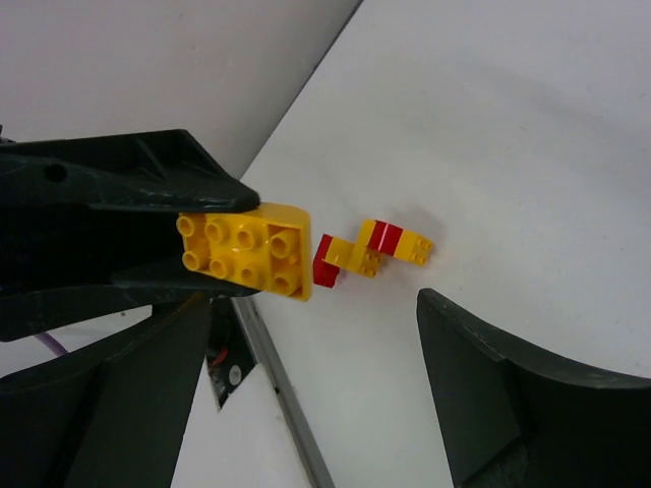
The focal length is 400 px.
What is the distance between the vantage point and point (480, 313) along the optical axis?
393mm

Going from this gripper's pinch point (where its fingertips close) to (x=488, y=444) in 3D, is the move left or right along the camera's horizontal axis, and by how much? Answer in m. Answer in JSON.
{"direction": "right", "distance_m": 0.039}

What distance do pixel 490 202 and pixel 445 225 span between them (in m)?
0.054

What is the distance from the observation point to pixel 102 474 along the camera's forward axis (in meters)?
0.079

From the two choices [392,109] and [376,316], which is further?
[392,109]

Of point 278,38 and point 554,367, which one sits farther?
point 278,38

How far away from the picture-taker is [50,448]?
64 mm

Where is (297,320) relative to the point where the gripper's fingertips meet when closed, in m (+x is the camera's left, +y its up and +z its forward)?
(0.037, -0.086, 0.424)

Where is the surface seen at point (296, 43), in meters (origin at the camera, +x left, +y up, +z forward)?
(0.057, 0.377, 0.740)

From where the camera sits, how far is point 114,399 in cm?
8.3

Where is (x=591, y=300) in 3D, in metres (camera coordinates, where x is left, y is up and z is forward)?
(-0.219, -0.044, 0.331)

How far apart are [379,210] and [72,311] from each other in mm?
386

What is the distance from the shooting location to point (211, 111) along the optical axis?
74.9 centimetres

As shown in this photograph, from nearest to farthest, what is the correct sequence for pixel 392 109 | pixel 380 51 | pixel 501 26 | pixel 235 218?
pixel 235 218 < pixel 501 26 < pixel 392 109 < pixel 380 51

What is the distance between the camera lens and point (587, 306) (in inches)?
13.05

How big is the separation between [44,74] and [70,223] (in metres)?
0.562

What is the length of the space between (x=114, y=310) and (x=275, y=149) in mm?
573

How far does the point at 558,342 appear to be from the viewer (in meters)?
0.340

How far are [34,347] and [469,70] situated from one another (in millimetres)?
853

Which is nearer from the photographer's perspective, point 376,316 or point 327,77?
point 376,316

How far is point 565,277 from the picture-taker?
0.349 meters

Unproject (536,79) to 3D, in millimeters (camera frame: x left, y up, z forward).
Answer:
(-215, 172, 410)

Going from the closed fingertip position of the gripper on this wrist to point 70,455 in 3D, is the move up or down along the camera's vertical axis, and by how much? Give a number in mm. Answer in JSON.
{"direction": "down", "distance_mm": 17}

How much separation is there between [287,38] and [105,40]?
299 mm

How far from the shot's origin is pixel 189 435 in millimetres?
681

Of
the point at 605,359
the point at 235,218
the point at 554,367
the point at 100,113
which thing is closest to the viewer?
the point at 554,367

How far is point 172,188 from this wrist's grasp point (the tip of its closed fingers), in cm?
7.2
